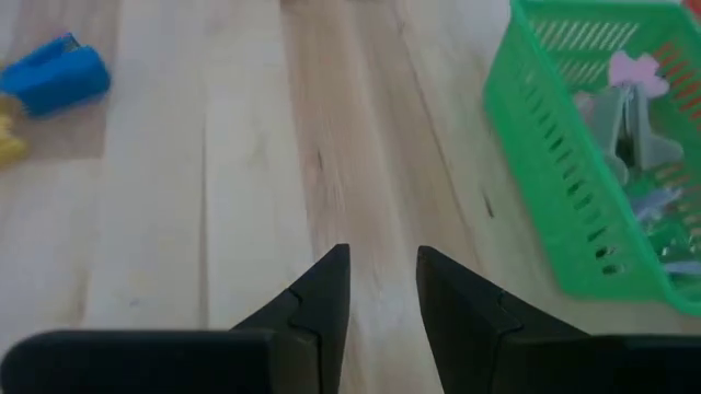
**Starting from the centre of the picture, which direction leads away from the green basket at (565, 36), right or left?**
left

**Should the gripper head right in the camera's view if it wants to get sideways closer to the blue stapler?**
no

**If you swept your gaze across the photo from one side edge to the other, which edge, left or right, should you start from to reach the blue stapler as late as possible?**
right

